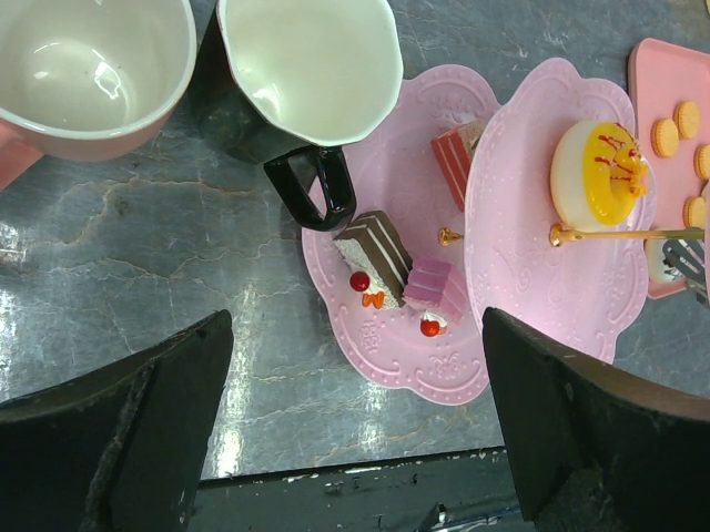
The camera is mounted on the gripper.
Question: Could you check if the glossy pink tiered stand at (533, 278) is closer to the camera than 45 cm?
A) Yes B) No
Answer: A)

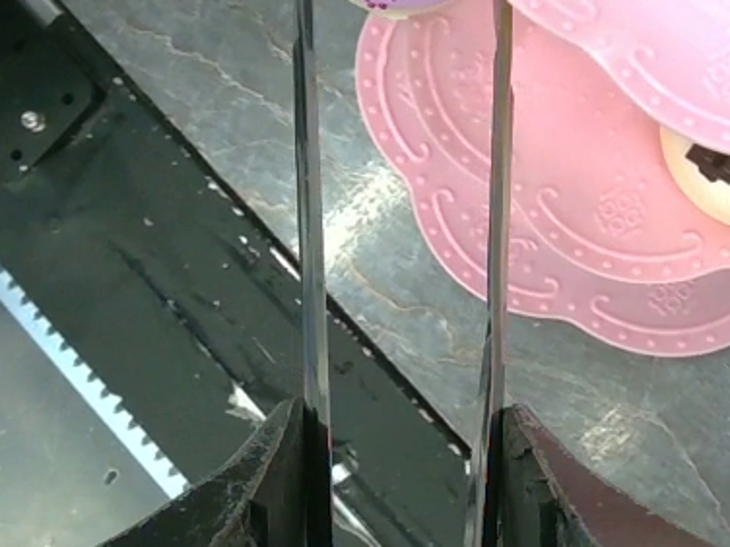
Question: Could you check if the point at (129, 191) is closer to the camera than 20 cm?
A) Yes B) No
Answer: B)

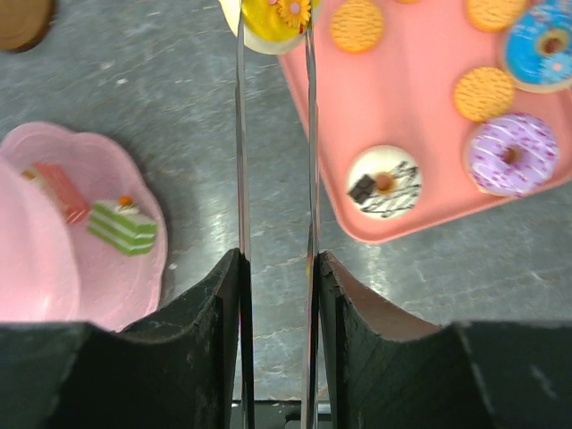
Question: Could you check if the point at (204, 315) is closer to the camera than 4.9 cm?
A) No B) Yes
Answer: A)

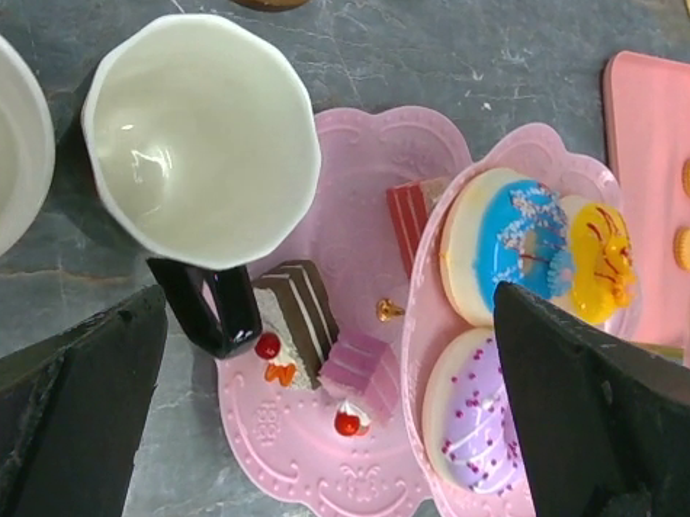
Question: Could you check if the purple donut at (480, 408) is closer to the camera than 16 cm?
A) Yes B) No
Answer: B)

